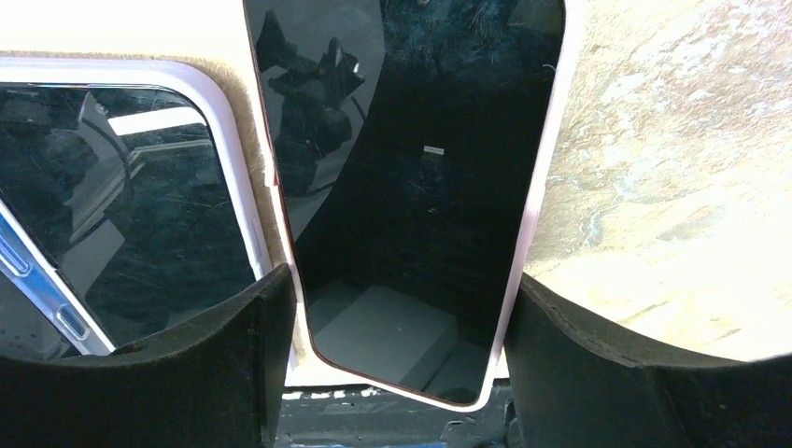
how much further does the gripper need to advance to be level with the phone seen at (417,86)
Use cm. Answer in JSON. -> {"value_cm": 0.6}
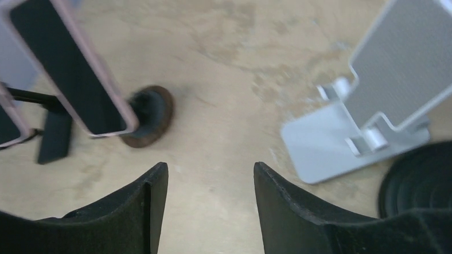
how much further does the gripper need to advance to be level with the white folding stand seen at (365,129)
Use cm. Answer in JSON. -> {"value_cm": 4.2}
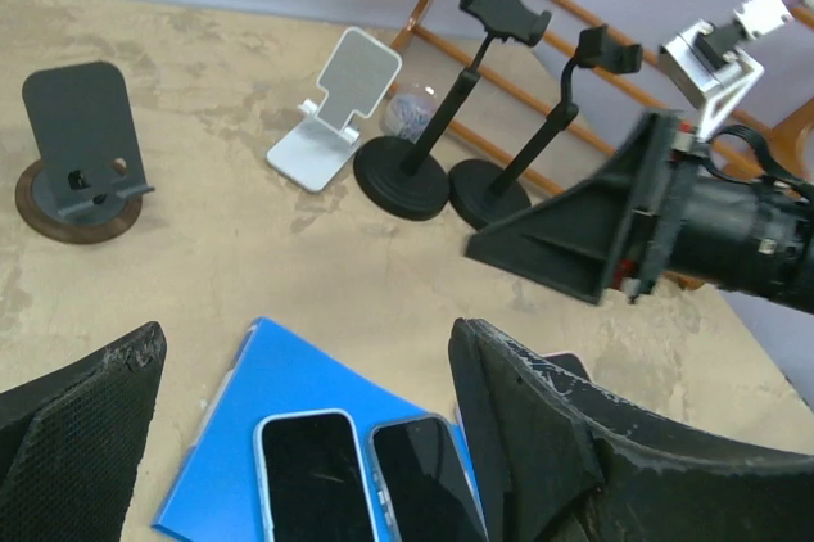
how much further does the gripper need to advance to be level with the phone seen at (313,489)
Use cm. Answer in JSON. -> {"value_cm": 4.1}
